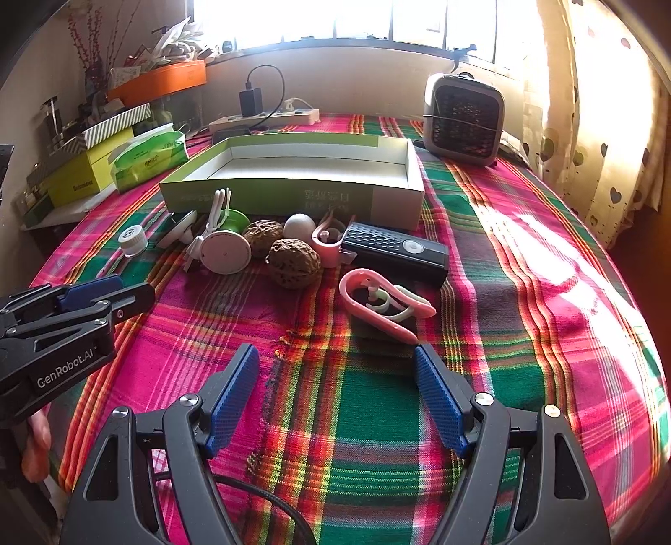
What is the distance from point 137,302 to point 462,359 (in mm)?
193

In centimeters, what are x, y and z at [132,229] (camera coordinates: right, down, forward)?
(-18.4, -4.8, 18.0)

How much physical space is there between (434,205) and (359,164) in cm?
11.3

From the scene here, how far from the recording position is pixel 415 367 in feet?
0.36

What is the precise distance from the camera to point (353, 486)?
3.13 inches

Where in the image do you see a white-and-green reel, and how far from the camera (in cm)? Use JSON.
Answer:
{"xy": [224, 247], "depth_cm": 14.9}

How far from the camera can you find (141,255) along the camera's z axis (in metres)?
0.18

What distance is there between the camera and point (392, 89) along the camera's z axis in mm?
511

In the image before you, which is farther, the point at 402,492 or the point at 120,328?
the point at 120,328

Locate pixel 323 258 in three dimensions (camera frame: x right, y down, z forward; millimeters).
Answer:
(-6, -14, 161)

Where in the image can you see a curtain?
(587, 105)

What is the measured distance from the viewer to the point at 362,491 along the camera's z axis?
78mm

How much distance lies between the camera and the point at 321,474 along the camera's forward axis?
0.08m

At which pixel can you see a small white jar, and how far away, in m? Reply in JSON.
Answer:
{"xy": [133, 240], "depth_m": 0.172}

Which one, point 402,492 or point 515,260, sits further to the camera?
point 515,260

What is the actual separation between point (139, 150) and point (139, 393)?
15.66 inches

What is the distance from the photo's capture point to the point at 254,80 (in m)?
0.52

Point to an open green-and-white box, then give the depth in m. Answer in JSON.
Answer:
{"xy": [294, 195], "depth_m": 0.189}

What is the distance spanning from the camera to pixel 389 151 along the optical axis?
0.919ft

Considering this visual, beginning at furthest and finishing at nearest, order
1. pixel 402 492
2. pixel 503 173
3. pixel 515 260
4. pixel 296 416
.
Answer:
pixel 503 173 → pixel 515 260 → pixel 296 416 → pixel 402 492

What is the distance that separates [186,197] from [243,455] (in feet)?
0.72
